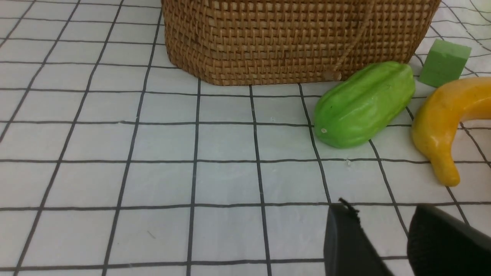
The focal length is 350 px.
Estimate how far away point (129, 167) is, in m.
0.252
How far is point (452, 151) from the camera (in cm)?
28.9
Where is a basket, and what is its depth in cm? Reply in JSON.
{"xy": [243, 42], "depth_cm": 29.8}
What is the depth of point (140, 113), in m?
0.292
